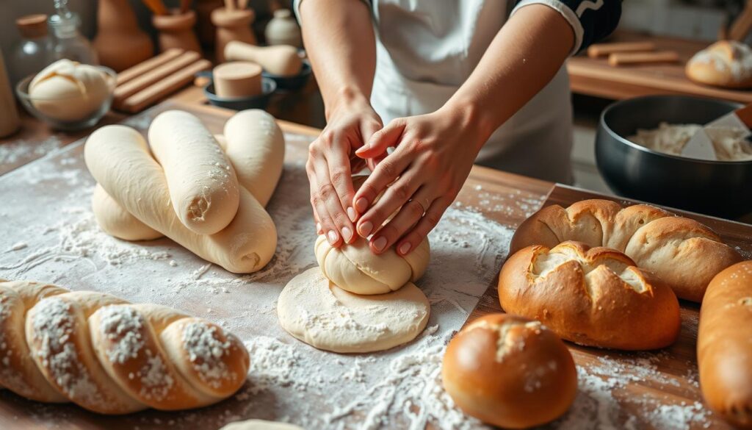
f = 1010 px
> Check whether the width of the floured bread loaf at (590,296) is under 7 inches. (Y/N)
Y
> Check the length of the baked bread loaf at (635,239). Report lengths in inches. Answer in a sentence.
I make the baked bread loaf at (635,239) about 9.9 inches.
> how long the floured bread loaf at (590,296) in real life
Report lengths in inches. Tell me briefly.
Roughly 8.0 inches at its longest.
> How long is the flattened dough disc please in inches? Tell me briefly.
Approximately 6.9 inches.
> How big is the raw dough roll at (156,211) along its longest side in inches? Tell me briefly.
close to 10.9 inches
